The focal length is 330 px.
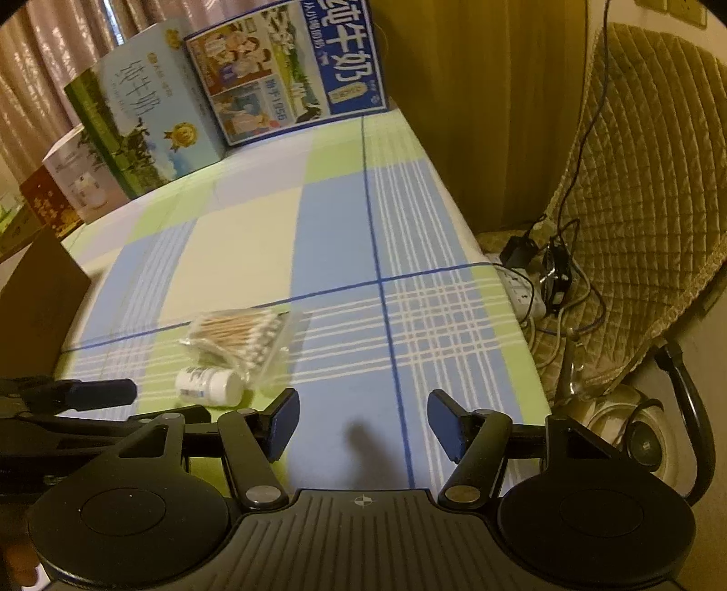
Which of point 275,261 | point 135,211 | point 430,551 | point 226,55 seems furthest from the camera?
point 135,211

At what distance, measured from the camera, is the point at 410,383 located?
21.6 cm

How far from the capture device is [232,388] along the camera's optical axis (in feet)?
0.72

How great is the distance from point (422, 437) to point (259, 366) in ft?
0.41

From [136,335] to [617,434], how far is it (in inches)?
20.43

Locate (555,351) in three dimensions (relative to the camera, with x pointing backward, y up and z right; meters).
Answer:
(-0.520, -0.064, 0.333)

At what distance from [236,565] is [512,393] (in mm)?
196

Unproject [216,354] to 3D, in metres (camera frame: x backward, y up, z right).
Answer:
(-0.240, -0.030, -0.111)

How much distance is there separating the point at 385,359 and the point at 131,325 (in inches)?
10.91

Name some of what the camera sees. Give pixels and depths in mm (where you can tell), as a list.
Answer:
- bottle (209, 385): 217 mm
- brown cardboard box wall (36, 291)
- power strip (527, 291): 571 mm

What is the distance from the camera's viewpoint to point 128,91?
1.116 feet

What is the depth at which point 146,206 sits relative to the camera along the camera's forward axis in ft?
1.53

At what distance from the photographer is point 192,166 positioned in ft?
1.58

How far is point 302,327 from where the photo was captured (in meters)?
0.26

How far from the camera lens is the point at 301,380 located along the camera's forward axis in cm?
23.3

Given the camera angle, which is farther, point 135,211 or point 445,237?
point 135,211

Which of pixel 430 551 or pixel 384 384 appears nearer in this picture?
pixel 430 551

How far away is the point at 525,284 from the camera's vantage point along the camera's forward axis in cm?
57.7
